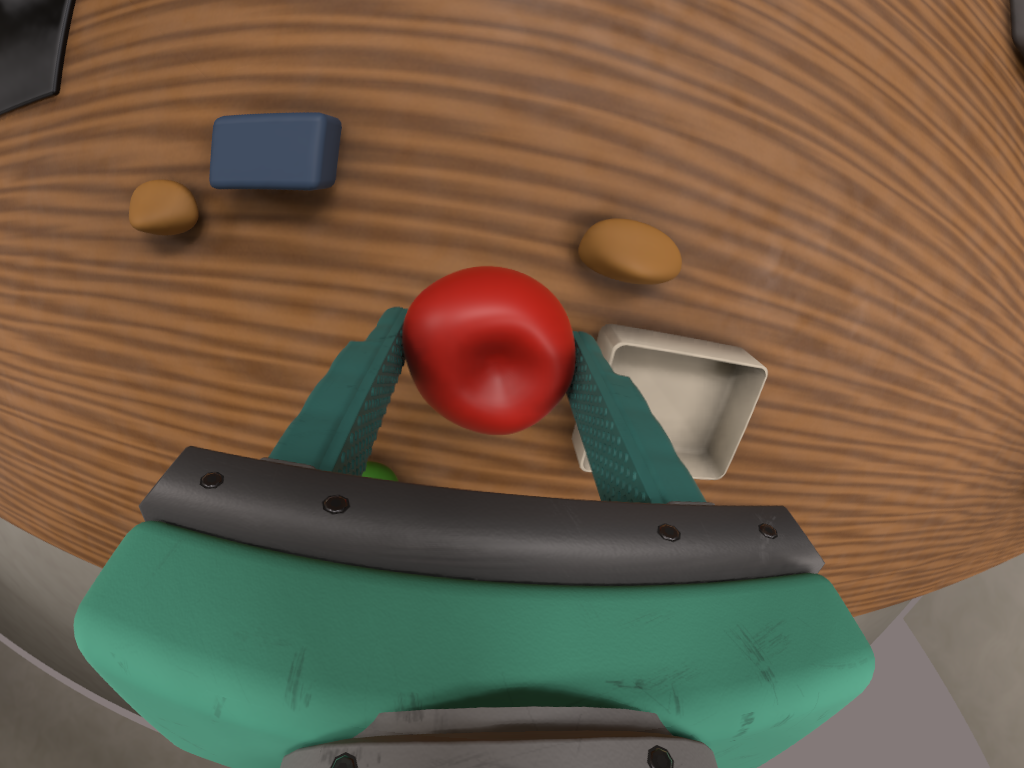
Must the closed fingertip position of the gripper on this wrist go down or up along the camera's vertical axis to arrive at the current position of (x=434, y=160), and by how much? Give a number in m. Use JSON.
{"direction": "up", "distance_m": 0.159}

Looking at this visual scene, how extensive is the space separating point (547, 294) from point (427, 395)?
63 millimetres

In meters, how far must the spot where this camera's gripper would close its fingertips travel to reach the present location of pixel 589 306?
0.20

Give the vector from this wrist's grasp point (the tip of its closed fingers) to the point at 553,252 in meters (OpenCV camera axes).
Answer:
(0.046, -0.091, 0.160)

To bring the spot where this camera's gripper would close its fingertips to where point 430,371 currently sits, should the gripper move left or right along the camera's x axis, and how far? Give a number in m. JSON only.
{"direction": "left", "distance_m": 0.020}

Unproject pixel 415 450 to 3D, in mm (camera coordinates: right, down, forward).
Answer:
(-98, 67, 448)

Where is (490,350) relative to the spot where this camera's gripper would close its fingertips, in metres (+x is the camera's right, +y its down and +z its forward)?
(0.003, 0.006, -0.032)

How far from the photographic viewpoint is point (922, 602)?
7.834 feet

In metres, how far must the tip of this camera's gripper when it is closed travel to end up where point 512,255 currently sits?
0.18

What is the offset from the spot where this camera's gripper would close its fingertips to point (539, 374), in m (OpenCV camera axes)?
(0.022, 0.015, -0.029)

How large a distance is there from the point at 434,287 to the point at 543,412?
6.7 cm

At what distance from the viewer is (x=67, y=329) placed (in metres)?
0.36

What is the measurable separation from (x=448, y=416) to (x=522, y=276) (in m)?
0.07

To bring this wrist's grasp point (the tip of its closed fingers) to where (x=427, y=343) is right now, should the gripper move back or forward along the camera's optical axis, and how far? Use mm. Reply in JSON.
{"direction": "back", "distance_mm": 43}

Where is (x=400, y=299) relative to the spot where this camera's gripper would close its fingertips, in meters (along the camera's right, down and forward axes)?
(-0.085, -0.054, 0.171)

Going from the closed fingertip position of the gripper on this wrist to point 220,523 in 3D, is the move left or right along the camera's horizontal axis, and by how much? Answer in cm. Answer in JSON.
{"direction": "left", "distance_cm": 3.5}

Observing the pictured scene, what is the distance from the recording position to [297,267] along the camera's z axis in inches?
14.10

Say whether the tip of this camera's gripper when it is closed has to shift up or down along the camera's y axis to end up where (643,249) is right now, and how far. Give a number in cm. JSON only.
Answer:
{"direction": "up", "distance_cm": 8.5}

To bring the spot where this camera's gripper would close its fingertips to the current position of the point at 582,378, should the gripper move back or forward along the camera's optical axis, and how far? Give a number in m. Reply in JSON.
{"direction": "back", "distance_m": 0.033}

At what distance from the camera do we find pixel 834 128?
314 millimetres
